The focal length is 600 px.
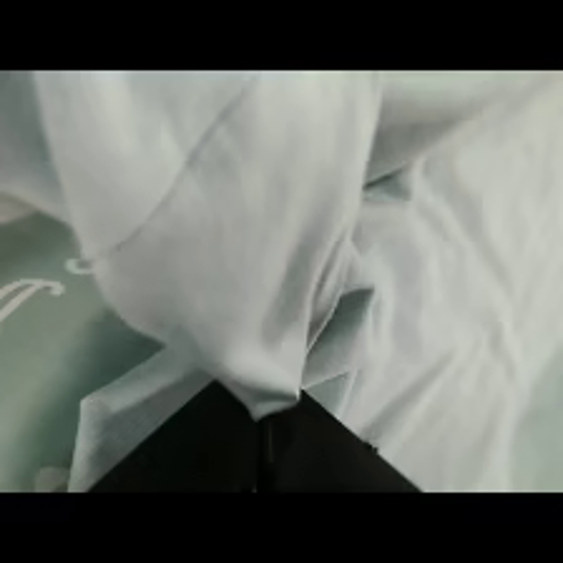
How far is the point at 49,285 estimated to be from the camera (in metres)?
0.154

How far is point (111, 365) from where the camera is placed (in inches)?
6.76

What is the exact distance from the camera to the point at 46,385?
16.3 centimetres

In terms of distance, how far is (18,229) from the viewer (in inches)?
5.72

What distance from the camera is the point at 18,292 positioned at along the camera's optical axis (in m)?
0.151

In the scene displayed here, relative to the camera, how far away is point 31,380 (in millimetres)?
161

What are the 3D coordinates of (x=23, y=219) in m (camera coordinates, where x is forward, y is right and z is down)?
(0.145, -0.057, -0.017)

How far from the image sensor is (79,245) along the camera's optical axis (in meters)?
0.155

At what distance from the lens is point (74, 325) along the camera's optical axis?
16.1 centimetres

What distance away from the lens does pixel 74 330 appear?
162 millimetres
